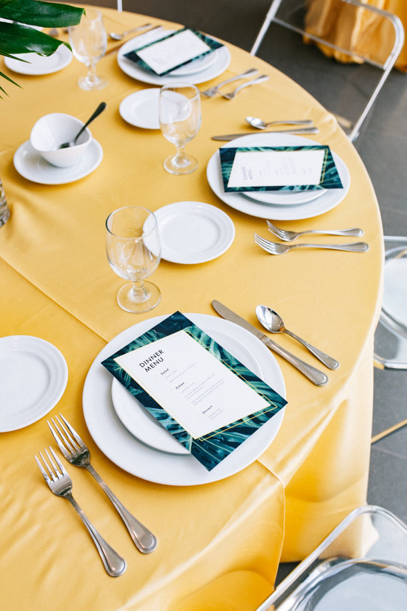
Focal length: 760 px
The tropical menu card located at (194, 387) appears at a camera distance of 38.6 inches.
The distance from the stemmed water goblet located at (134, 256) to the point at (51, 277) is 6.8 inches.
The distance between the lens and the stemmed water goblet located at (134, 256) is 40.8 inches.
The z-distance from the camera to the silver knife located at (274, 345) is 41.2 inches.
